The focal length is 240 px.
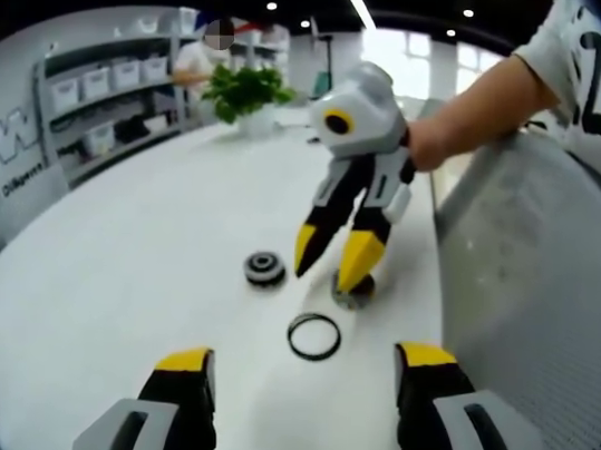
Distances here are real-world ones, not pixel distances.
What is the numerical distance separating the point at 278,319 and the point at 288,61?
4.987 metres

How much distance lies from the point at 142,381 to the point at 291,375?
133 millimetres

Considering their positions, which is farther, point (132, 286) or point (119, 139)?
point (119, 139)

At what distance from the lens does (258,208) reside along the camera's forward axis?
1.233ft

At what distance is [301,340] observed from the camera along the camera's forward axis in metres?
0.182

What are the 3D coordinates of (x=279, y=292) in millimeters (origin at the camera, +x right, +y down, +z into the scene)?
(-21, 67, 229)

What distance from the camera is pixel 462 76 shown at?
3147 millimetres

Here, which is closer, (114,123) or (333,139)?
(333,139)

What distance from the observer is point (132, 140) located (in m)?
1.815

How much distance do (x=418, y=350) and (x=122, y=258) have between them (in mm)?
369

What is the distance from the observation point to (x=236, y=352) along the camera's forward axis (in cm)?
17.1

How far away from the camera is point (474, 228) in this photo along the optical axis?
26.2 cm

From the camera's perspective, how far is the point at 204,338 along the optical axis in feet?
0.597

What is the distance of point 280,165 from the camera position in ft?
1.814

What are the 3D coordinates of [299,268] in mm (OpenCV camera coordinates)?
(-1, 40, 214)

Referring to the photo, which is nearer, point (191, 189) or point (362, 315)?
point (362, 315)

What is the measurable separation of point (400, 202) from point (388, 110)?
0.264 ft
